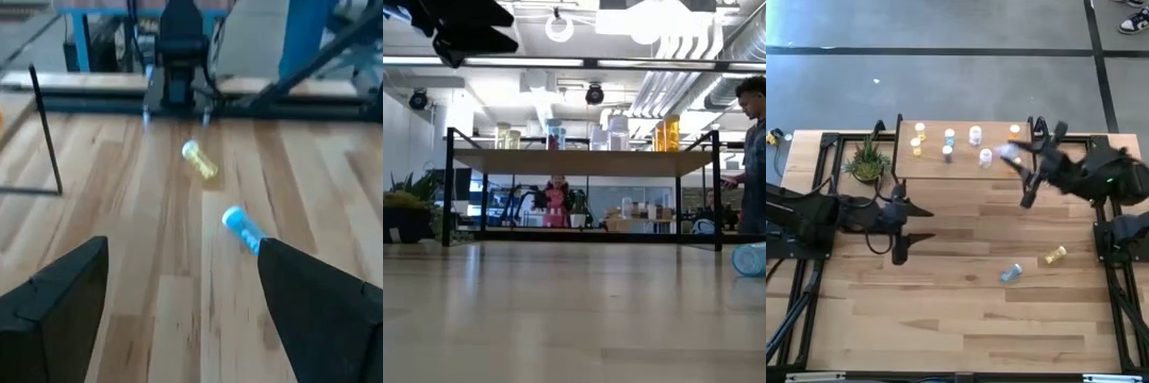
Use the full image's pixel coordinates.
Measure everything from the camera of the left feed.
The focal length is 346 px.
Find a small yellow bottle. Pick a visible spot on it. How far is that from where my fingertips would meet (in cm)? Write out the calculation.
Where the fingertips would meet: pixel (190, 254), depth ~ 11.0 cm
Small yellow bottle: pixel (200, 161), depth ~ 51.2 cm
Forward = object depth - fingertip depth = 51.2 - 11.0 = 40.2 cm
Right of the fingertips ~ 5.2 cm
Down from the fingertips ~ -6.8 cm
Straight-line distance = sqrt(forward**2 + right**2 + down**2) = sqrt(40.2**2 + 5.2**2 + (-6.8)**2) = 41.1 cm
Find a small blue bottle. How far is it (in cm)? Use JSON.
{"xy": [244, 230], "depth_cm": 40.4}
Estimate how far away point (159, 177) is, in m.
0.51
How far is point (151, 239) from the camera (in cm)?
41.3
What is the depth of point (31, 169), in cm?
52.3
